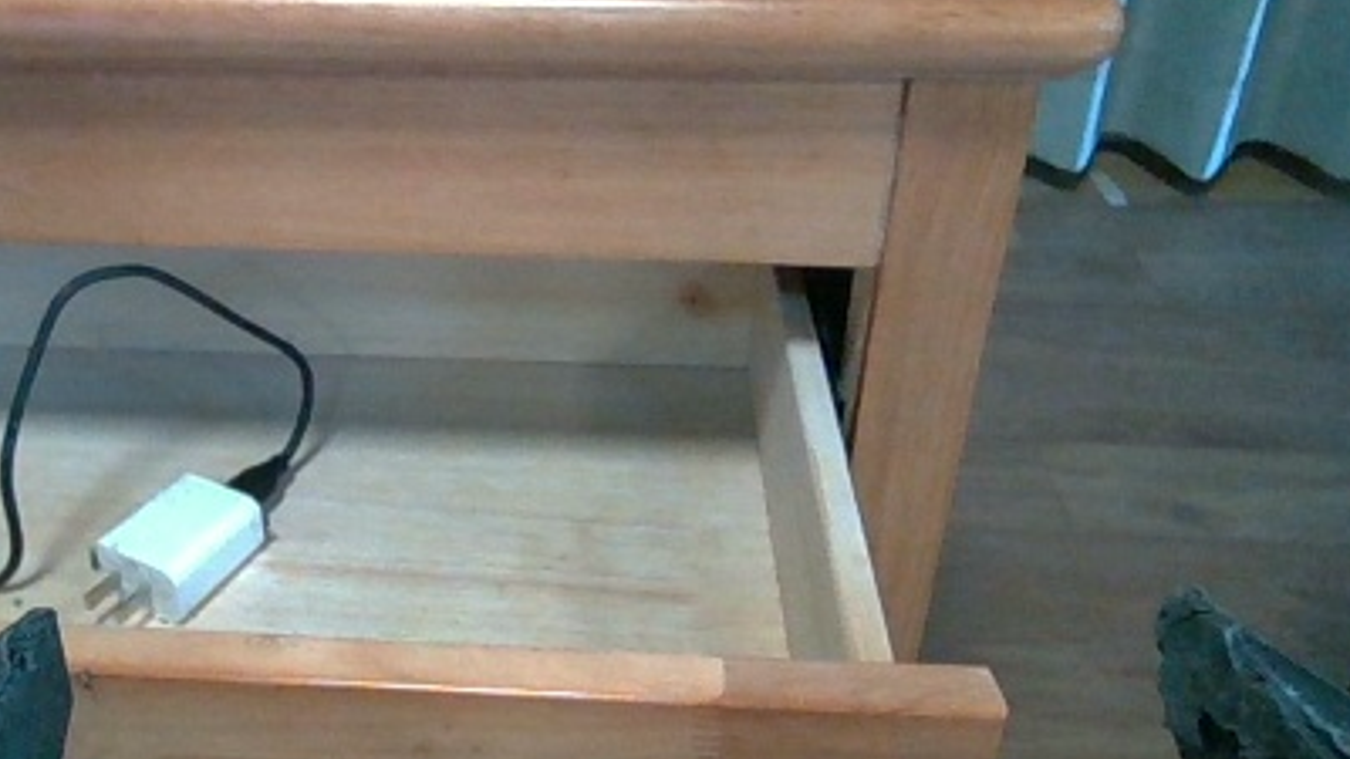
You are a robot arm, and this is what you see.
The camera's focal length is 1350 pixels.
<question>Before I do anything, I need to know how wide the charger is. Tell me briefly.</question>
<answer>Something like 5.0 cm.</answer>
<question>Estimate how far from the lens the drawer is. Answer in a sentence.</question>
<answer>Its depth is about 36.5 cm.</answer>
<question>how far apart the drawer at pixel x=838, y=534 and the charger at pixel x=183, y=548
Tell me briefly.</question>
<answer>roughly 20.9 cm</answer>
